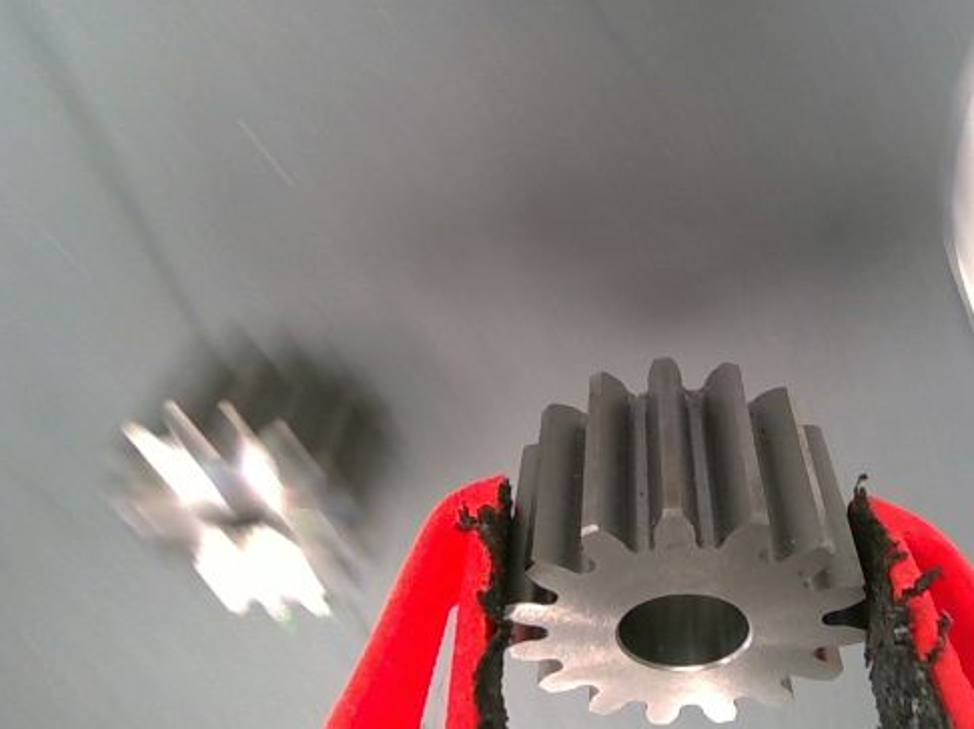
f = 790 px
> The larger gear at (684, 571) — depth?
It's about 82 millimeters away.
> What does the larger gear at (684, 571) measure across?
I'd say 38 millimeters.
